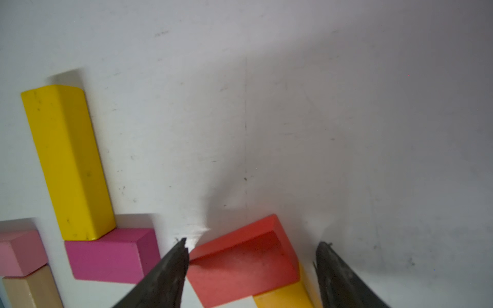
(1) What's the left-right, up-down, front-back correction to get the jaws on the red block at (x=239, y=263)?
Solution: left 0.8 centimetres, then down 0.1 centimetres, then back 0.5 centimetres
